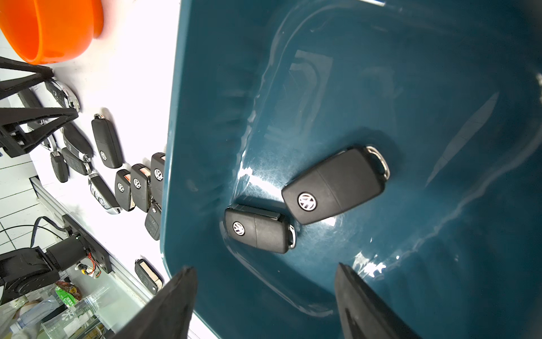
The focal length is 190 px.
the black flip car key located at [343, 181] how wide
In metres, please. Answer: The black flip car key located at [343, 181]: about 0.033 metres.
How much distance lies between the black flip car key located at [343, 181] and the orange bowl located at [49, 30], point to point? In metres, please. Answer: About 0.255 metres, straight-line.
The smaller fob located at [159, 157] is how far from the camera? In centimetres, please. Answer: About 21.1 centimetres from the camera.
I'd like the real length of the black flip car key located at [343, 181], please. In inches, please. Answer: I'd guess 2.7 inches.
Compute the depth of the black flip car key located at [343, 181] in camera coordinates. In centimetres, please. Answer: Close to 11.7 centimetres.
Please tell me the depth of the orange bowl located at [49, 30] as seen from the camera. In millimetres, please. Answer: Around 156 millimetres.
